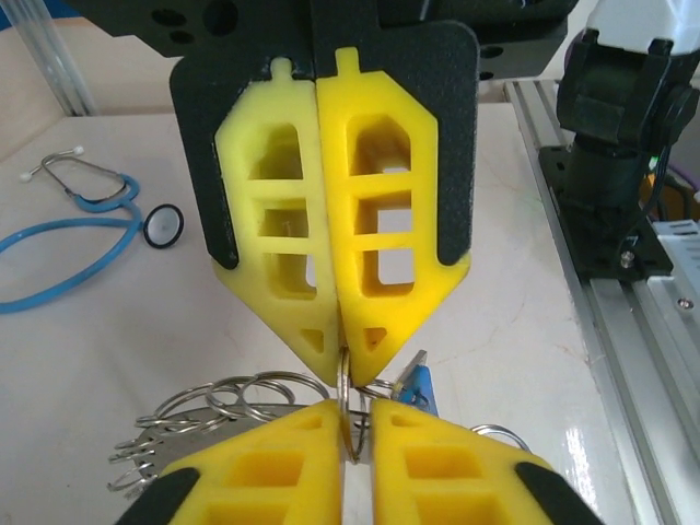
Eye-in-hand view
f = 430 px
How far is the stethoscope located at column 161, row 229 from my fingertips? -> 39.3 centimeters
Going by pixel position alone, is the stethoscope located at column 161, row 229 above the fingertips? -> yes
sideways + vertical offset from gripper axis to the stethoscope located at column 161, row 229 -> left by 19.4 centimeters, down by 8.5 centimeters
